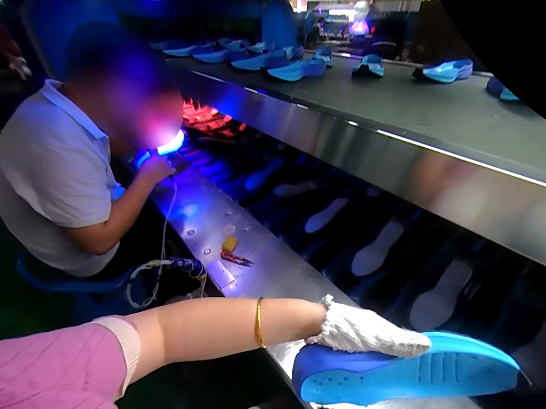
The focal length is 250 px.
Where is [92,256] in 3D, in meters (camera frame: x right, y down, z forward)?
(-0.568, 0.165, 0.800)

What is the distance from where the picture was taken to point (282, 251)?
2.488ft

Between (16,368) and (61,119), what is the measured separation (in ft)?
2.34

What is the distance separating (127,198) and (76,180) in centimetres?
14.1

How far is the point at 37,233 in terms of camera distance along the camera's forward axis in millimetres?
727

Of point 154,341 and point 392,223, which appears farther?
point 392,223

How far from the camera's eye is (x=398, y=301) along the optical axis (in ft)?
2.23

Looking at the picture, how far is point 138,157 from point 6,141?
34.3 centimetres

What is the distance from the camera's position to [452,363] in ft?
0.94

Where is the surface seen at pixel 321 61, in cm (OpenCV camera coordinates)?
(15.4, -45.7, 81.0)

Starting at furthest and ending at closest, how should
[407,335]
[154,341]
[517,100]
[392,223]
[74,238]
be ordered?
[392,223], [74,238], [517,100], [154,341], [407,335]

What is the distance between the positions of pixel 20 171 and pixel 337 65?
1106 millimetres

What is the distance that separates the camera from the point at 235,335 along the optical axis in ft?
1.05

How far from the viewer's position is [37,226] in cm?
70.4

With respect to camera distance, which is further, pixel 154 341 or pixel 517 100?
pixel 517 100

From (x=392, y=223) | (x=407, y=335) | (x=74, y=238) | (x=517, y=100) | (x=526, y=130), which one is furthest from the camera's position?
(x=392, y=223)

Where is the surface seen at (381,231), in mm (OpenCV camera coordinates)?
(352, 86, 820)

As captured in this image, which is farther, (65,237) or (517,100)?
(65,237)

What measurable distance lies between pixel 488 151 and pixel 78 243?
0.96 metres

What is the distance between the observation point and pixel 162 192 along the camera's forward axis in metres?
1.07

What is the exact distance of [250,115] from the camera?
3.806 ft

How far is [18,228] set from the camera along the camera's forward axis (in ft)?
2.41

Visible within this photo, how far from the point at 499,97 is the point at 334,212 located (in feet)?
1.74
